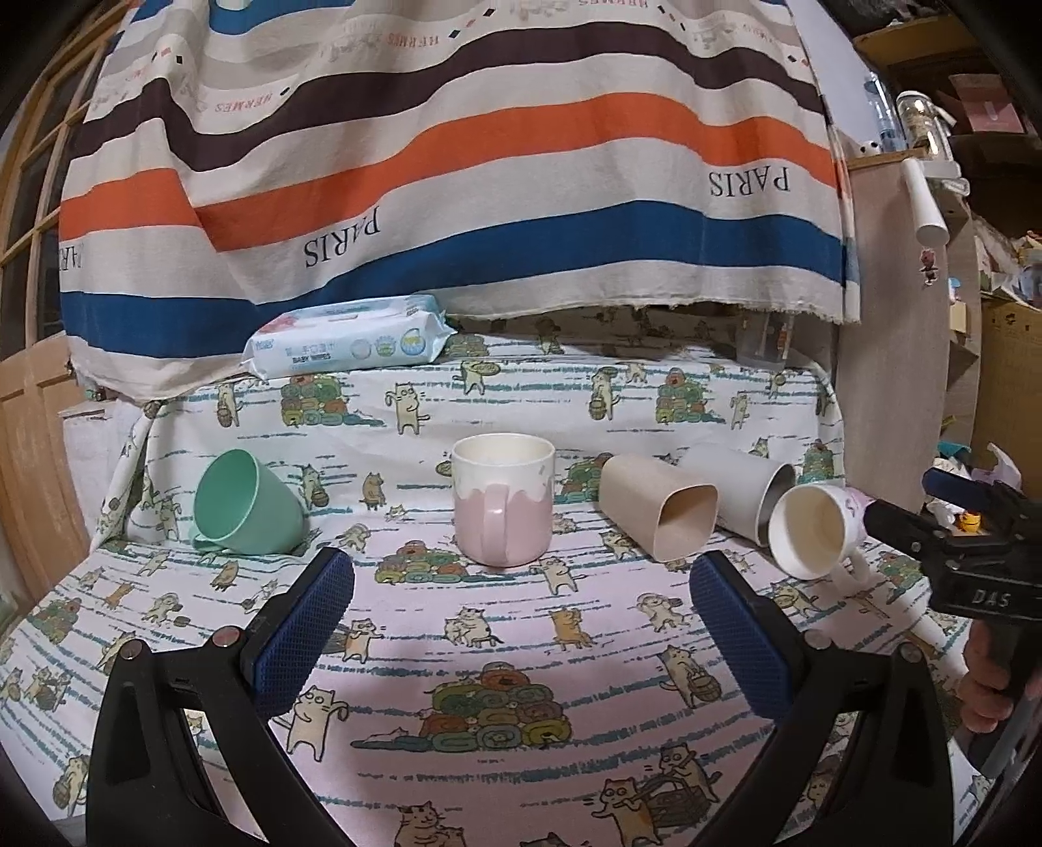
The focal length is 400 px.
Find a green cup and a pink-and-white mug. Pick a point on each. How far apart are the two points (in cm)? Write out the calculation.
Green cup: at (258, 522), depth ~ 28.2 cm
Pink-and-white mug: at (501, 472), depth ~ 28.3 cm
Offset across the image ~ 21.3 cm
Depth offset = 28.3 - 28.2 = 0.1 cm
Total distance = sqrt(offset across the image**2 + depth offset**2) = sqrt(21.3**2 + 0.1**2) = 21.3 cm
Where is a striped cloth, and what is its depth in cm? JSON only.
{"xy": [269, 157], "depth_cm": 28.9}
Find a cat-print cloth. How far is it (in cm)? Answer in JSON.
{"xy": [566, 695], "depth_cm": 18.5}
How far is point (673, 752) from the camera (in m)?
0.14
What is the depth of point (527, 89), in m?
0.32
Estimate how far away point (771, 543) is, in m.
0.29
